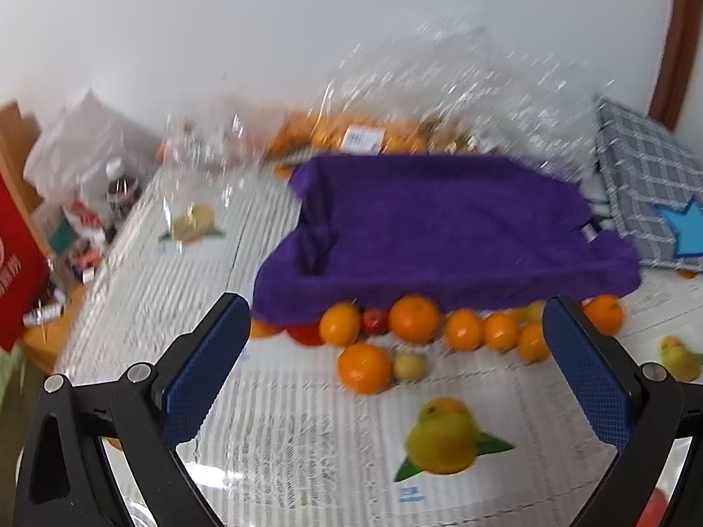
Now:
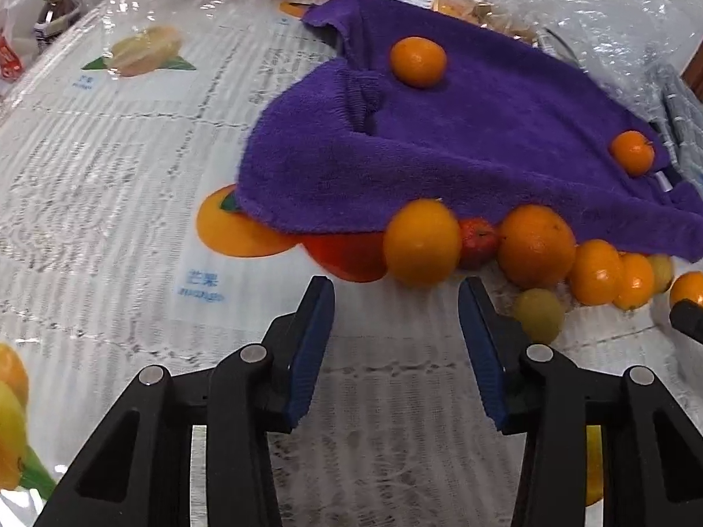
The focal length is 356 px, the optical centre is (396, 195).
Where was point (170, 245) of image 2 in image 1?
hidden
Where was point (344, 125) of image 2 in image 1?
[296, 272]
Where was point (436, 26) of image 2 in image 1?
[379, 166]
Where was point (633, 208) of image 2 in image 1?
[503, 281]
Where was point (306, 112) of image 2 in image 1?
[277, 269]
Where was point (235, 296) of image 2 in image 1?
[254, 356]
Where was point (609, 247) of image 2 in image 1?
[469, 314]
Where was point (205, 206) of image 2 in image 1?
hidden
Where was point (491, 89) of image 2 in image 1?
[423, 204]
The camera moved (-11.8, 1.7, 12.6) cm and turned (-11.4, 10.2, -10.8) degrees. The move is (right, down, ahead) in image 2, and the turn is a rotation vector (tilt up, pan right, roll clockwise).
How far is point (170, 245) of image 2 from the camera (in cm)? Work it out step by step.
Match in image 1: hidden, so can't triangulate
Depth ≈ 11.8 cm
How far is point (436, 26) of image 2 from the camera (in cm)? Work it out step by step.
Match in image 1: (379, 166)
Lens distortion: too large to triangulate
Depth ≈ 29.1 cm
